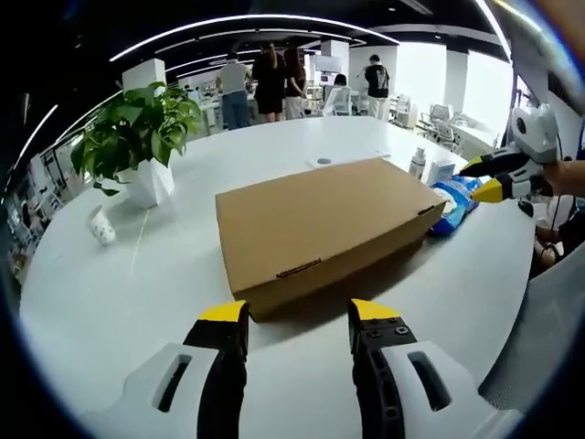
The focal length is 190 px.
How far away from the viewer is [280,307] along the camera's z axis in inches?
8.59

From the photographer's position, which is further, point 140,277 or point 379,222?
point 140,277

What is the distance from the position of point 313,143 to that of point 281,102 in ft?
6.91

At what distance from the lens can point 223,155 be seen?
0.61 m

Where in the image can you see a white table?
[110, 302]

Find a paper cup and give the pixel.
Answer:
[101, 225]

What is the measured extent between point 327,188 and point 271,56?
246.9 cm

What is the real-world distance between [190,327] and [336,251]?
206 mm

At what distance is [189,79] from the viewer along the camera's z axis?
13.751 ft

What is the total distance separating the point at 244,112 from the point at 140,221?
8.271ft

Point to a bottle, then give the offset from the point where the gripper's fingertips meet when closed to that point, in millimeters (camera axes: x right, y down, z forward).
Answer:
[418,164], offset (249, -162, 212)

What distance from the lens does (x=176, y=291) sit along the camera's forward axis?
0.23 meters

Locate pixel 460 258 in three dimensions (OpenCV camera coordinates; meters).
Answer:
(0.285, 0.072, 0.249)

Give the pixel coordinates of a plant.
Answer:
[137,128]

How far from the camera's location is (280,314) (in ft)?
0.69

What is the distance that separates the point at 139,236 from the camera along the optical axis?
12.35 inches

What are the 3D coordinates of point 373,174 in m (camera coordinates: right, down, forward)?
(0.112, -0.067, 0.275)

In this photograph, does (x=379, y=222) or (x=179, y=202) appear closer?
(x=379, y=222)

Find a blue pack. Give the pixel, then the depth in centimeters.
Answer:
(455,197), 32.5 centimeters

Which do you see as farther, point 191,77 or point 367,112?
point 191,77

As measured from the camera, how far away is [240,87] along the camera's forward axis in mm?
2079

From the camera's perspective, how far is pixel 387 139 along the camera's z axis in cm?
70.8
